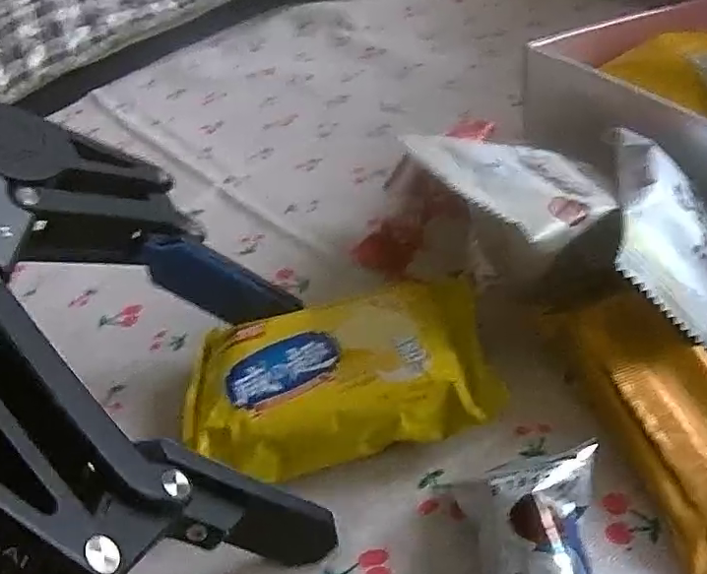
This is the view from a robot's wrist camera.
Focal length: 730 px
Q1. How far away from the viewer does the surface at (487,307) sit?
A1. 23.9cm.

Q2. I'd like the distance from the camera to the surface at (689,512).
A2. 15.6cm.

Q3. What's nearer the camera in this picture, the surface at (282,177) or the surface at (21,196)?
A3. The surface at (21,196).

